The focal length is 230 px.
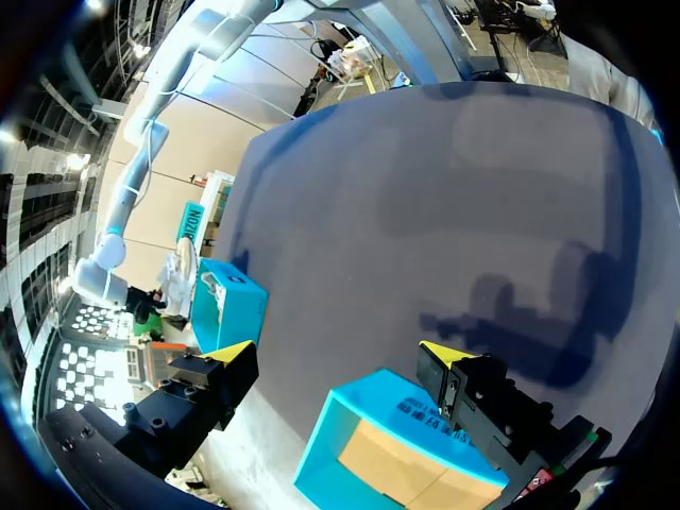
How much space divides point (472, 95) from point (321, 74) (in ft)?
8.72

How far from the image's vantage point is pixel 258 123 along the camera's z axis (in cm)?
196.9

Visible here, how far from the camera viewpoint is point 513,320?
24.6 centimetres

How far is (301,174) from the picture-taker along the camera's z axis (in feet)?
2.11

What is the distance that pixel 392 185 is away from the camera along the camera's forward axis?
427 mm

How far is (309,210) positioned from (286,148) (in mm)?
352

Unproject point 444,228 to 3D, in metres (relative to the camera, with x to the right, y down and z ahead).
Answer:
(0.179, -0.053, 0.345)

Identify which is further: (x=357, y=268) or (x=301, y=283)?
(x=301, y=283)

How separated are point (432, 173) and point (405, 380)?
0.38 meters

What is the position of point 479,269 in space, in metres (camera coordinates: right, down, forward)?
(0.219, 0.014, 0.297)

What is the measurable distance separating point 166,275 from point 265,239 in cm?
35.6

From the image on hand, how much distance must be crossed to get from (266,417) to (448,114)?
39.60 inches

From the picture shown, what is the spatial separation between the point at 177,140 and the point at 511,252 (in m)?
2.48

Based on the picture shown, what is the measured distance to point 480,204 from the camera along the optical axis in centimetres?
30.6

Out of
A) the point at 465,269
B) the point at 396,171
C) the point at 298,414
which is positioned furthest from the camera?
the point at 298,414

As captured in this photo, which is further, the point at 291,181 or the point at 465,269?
the point at 291,181

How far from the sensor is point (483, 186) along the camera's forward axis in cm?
30.4

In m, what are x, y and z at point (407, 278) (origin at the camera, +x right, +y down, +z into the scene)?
(0.121, 0.032, 0.377)

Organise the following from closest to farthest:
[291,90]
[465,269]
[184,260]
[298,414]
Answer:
[465,269], [298,414], [184,260], [291,90]

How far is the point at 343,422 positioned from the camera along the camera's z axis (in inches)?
12.51

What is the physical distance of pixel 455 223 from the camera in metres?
0.33

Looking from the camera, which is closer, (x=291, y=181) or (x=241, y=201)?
(x=291, y=181)

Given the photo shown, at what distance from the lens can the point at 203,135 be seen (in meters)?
1.67
